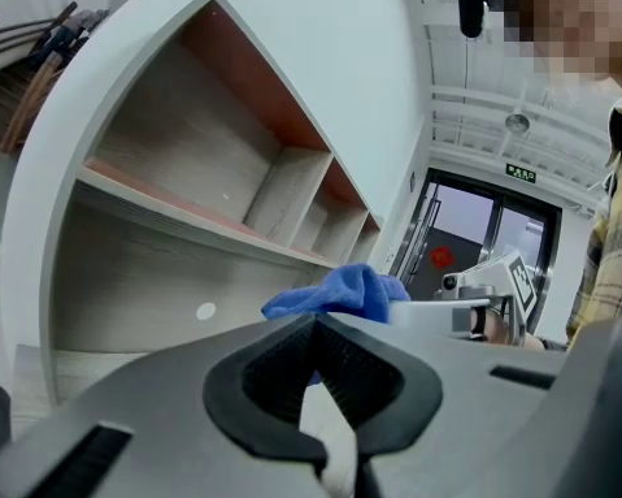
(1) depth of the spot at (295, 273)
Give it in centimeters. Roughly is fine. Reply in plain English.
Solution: The spot at (295, 273) lies at roughly 66 cm from the camera.
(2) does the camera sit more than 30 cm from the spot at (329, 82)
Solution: Yes
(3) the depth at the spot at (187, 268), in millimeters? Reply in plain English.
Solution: The range from the camera to the spot at (187, 268) is 354 mm.
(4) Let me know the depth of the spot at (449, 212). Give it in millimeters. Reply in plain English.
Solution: The z-distance from the camera to the spot at (449, 212) is 2288 mm.
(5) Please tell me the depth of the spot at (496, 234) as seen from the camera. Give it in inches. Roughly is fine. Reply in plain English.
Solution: Relative to the camera, the spot at (496, 234) sits at a depth of 75 in.
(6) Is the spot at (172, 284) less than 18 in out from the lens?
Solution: Yes
